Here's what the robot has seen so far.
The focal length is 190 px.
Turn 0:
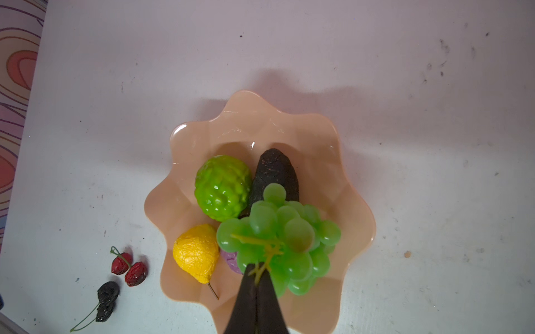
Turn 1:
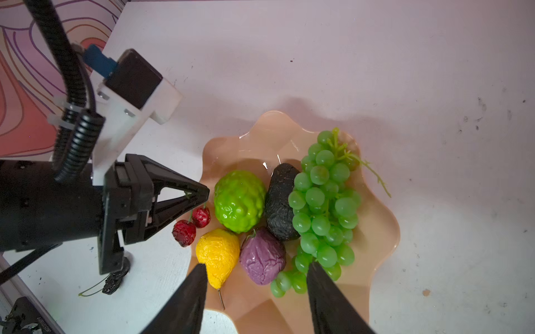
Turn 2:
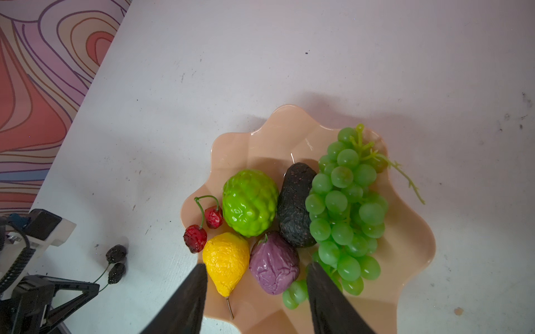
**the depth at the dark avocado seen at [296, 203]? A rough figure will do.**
Its depth is about 0.20 metres.

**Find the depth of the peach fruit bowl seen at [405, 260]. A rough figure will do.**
0.16 metres.

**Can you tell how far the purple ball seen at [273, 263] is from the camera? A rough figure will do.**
0.19 metres from the camera.

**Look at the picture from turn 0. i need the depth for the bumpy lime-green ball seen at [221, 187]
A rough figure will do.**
I'd estimate 0.20 metres.

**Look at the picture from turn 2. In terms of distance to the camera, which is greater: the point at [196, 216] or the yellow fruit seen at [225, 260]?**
The point at [196, 216], I'd say.

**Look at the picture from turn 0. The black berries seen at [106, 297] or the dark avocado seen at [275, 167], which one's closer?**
The dark avocado is closer to the camera.

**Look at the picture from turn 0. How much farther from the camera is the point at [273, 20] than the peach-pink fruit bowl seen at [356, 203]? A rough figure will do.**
by 0.10 metres

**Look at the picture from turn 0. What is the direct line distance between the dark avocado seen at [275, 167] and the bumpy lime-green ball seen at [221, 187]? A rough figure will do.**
Roughly 0.06 metres in a straight line.

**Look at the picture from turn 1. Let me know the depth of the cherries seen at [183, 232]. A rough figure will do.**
0.22 metres from the camera.

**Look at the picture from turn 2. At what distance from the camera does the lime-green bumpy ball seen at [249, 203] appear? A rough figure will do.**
Somewhere near 0.20 metres.

